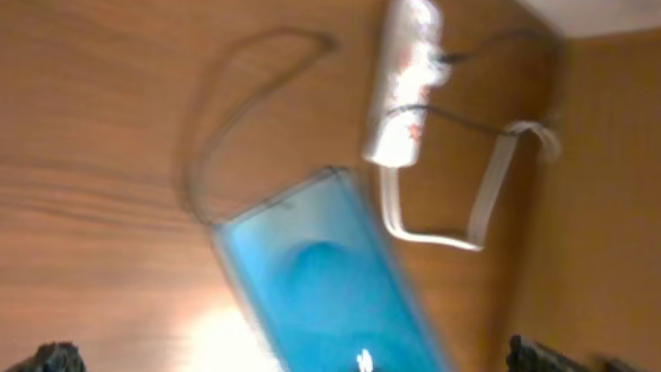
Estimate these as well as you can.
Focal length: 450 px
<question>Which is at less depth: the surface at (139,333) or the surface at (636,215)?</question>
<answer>Looks like the surface at (139,333).</answer>
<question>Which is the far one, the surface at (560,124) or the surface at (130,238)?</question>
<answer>The surface at (560,124) is further away.</answer>
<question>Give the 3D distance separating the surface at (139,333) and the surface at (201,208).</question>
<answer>Just about 13.1 cm.</answer>
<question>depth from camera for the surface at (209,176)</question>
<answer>Approximately 43.5 cm.</answer>
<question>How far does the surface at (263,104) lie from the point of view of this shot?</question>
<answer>Maybe 46.7 cm.</answer>
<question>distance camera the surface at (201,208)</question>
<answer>Estimated at 43.3 cm.</answer>
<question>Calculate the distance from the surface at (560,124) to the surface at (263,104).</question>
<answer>It comes to 65.9 cm.</answer>
